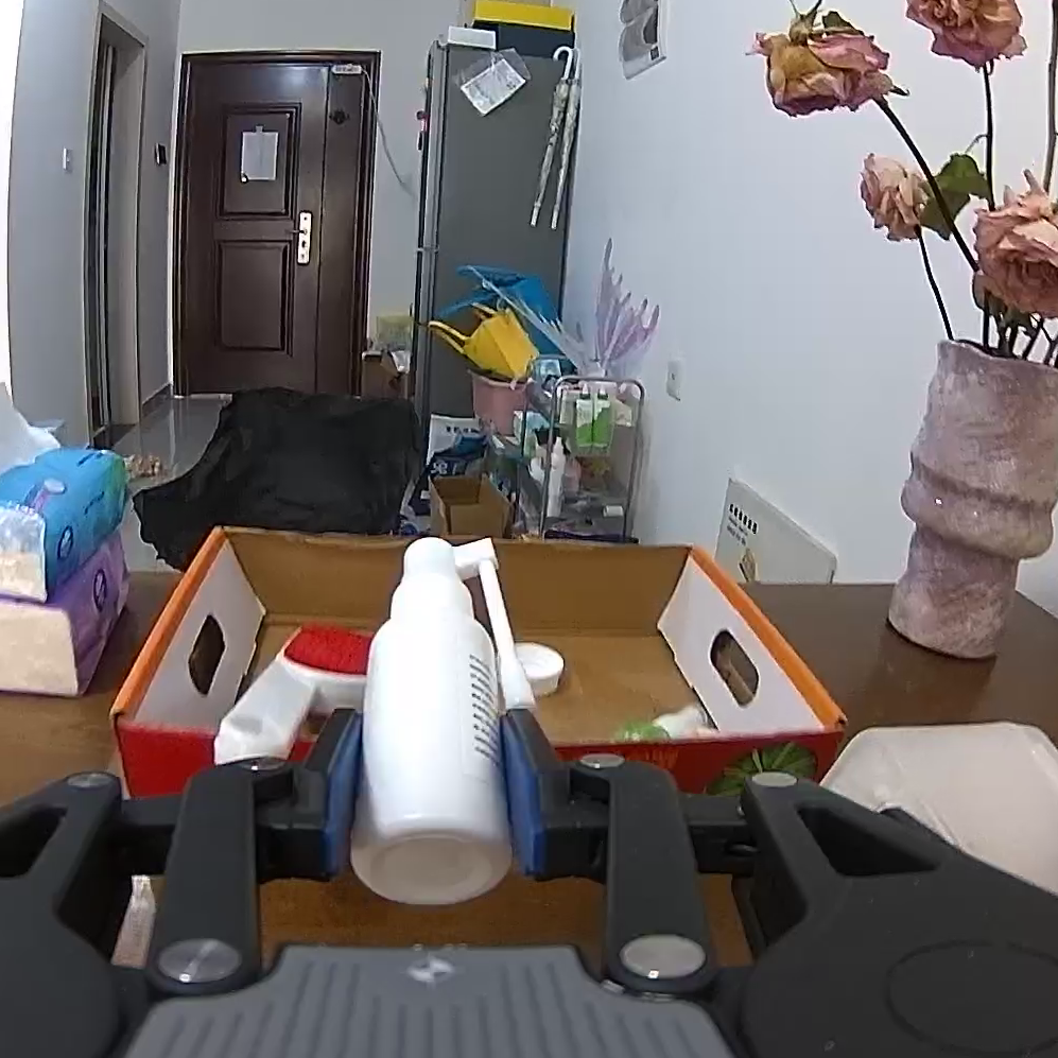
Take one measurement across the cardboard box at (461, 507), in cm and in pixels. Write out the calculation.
Actual size ~ 23.2 cm
Edge pixels: (432, 508), (510, 506)
Size in pixels = sqrt((510 - 432)**2 + (508 - 506)**2) = 78 px
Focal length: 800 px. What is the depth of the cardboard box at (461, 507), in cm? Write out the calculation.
Depth = focal length * actual size / size in pixels = 800 * 23.2 / 78 = 237.9 cm
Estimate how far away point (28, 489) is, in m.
0.422
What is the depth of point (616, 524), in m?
2.139
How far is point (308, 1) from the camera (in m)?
3.807
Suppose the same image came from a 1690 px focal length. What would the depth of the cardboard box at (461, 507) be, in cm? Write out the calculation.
Depth = focal length * actual size / size in pixels = 1690 * 23.2 / 78 = 502.7 cm
